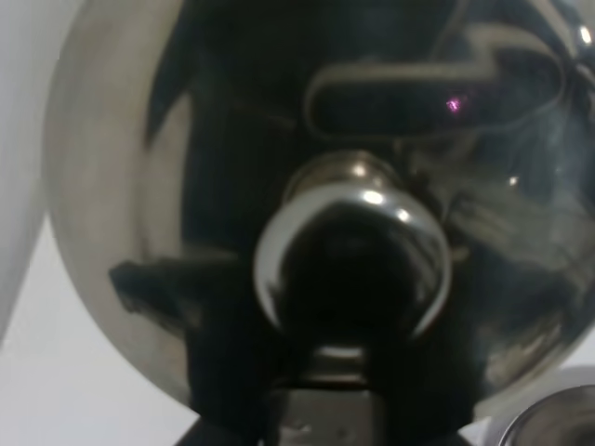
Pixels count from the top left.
The depth gap between the spot at (x=173, y=424) and the farther spot at (x=22, y=109) is 5.0 centimetres.
The direct distance between the spot at (x=44, y=52) and the spot at (x=28, y=205) works out to 9.9 centimetres.
The spot at (x=33, y=273) appears at a camera distance of 36.5 centimetres.
The spot at (x=173, y=424) and the spot at (x=22, y=109) sit about 22.4 centimetres from each other.
From the lens, the spot at (x=28, y=205) is about 37.5 centimetres away.
